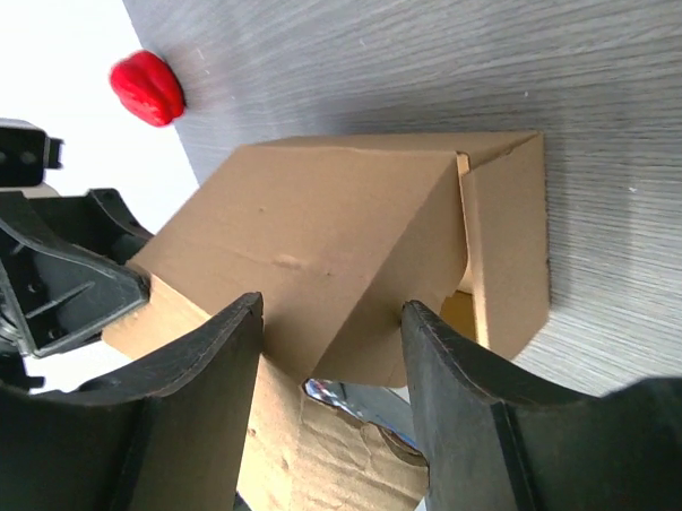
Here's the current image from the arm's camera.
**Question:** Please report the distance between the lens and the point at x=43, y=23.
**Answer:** 59.6 centimetres

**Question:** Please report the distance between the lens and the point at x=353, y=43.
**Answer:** 24.4 centimetres

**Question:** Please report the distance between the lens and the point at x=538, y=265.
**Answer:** 19.3 centimetres

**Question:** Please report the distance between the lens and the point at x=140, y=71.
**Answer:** 53.1 centimetres

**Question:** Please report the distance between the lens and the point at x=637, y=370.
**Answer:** 18.8 centimetres

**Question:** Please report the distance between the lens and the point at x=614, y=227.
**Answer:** 16.8 centimetres

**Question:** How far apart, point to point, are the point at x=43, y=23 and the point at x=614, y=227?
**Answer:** 73.6 centimetres

